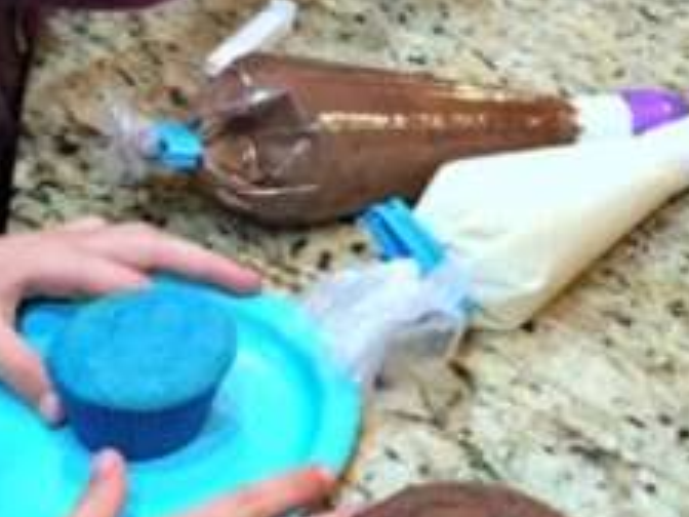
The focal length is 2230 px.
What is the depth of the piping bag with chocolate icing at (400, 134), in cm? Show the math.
Edge pixels: (127, 138), (686, 106)
True size: about 28.4 cm
Size in the image = sqrt((686 - 127)^2 + (138 - 106)^2) = 560 px
Distance from the camera = focal length * true size / size in the image = 2230 * 28.4 / 560 = 113.1 cm
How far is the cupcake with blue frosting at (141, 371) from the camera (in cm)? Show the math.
Edge pixels: (44, 356), (236, 356)
True size: about 8.5 cm
Size in the image = 236 - 44 = 192 px
Distance from the camera = focal length * true size / size in the image = 2230 * 8.5 / 192 = 98.7 cm
